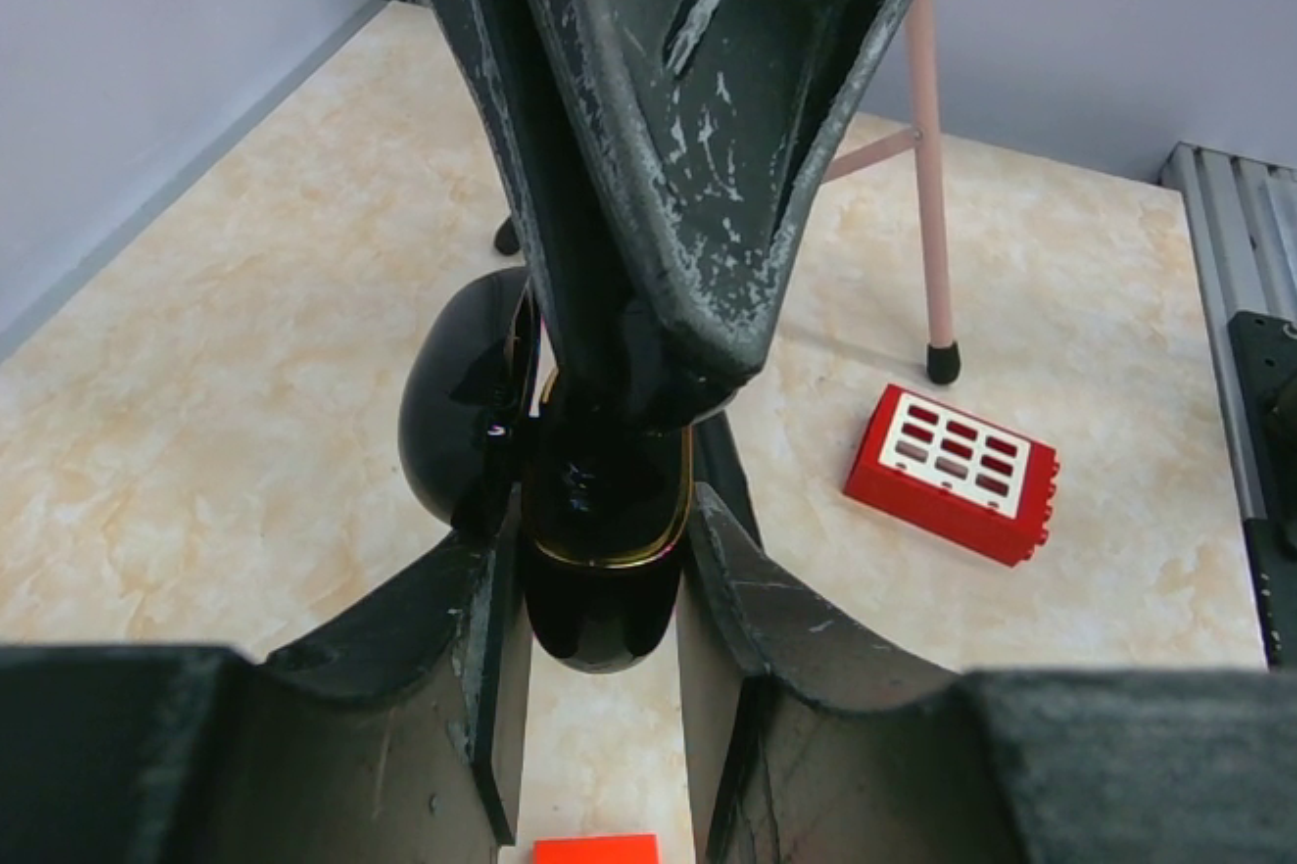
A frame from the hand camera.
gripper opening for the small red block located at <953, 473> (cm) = 7
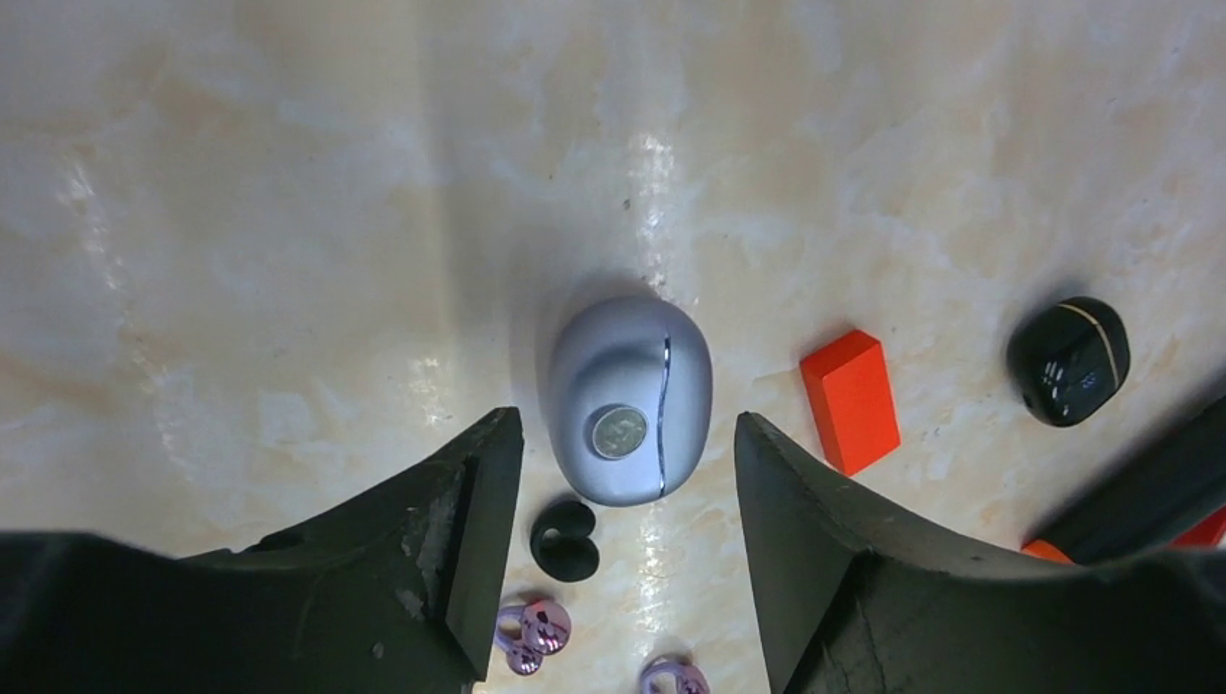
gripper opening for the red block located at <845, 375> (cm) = 3
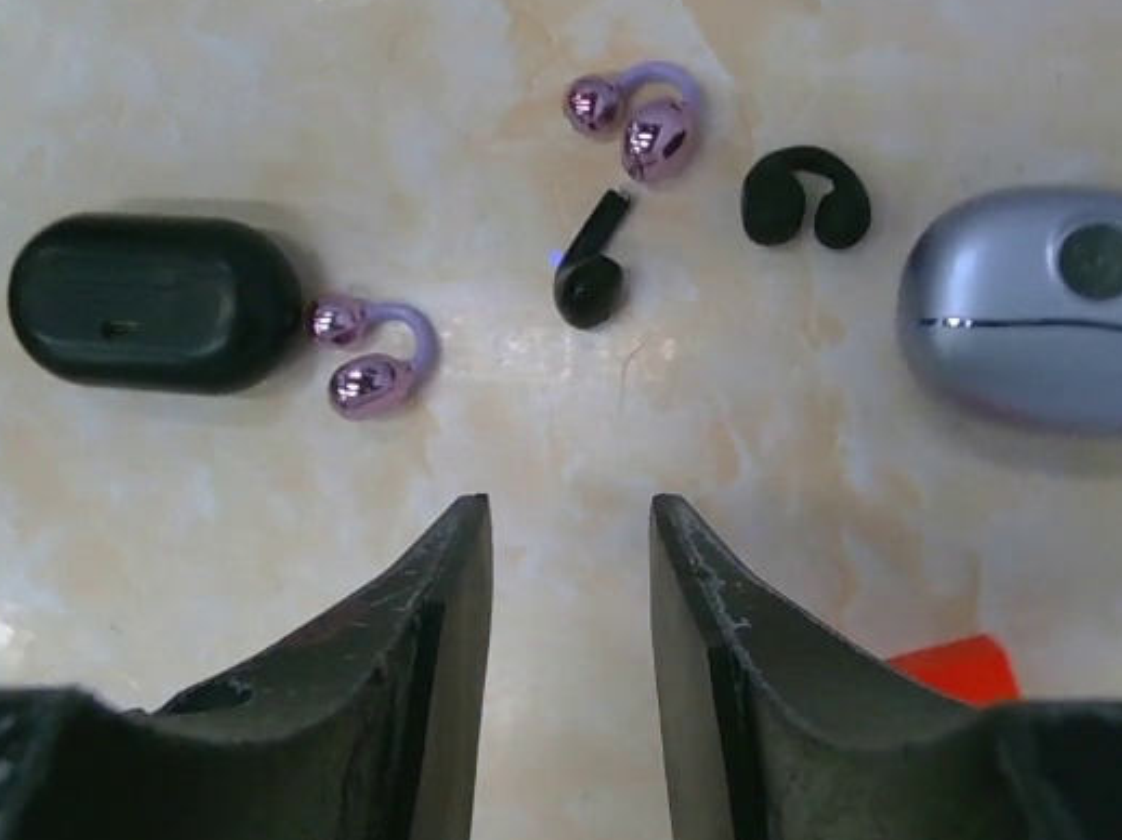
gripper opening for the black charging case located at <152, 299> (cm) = 4
